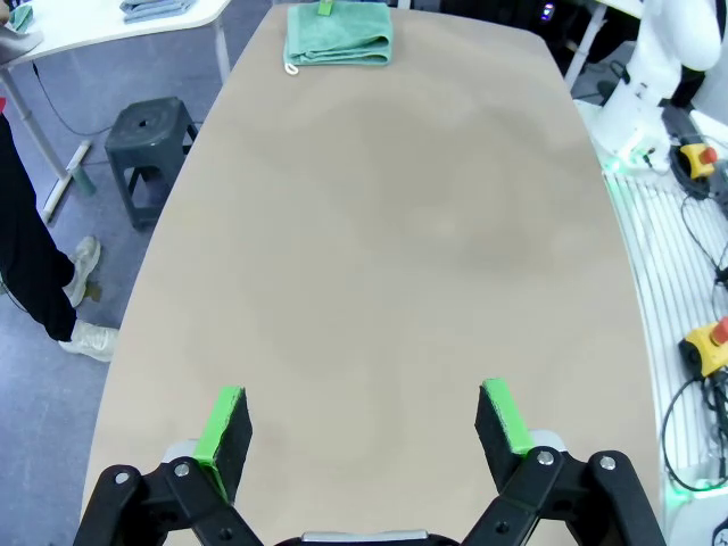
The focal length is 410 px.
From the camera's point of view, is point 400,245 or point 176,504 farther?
point 400,245

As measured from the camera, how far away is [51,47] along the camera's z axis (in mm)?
719

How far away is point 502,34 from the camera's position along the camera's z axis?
0.73 meters

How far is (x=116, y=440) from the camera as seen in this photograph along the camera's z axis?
1.088ft

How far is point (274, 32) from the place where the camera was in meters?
0.69

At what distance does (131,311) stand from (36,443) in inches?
49.80

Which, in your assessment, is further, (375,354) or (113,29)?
(113,29)

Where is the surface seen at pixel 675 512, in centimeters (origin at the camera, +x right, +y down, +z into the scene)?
(47.1, 35.0, 41.7)

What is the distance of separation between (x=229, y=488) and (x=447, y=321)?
33.5 centimetres

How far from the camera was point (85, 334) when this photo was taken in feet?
3.80

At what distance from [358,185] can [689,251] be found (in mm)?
707

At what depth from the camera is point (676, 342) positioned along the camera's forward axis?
565 millimetres

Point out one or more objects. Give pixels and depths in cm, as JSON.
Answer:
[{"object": "towel", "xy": [338, 34], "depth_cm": 63.7}]

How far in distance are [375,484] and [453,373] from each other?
5.06 inches

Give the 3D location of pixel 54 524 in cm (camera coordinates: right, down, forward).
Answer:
(-106.1, 84.2, 93.6)

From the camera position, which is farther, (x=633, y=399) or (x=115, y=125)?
(x=115, y=125)

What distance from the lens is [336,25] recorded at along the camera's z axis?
2.128ft

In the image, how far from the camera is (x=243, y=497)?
319mm
